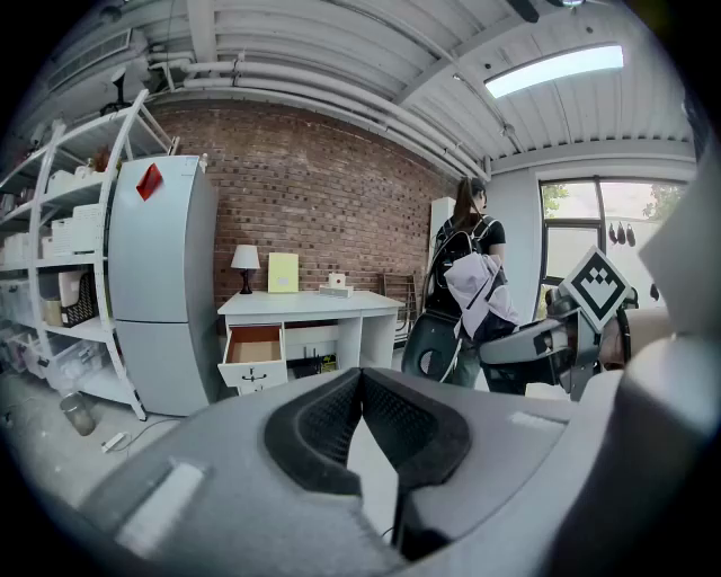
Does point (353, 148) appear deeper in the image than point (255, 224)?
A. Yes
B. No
A
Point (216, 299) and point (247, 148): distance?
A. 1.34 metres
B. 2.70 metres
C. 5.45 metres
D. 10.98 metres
A
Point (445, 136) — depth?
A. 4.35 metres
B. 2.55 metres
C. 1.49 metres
C
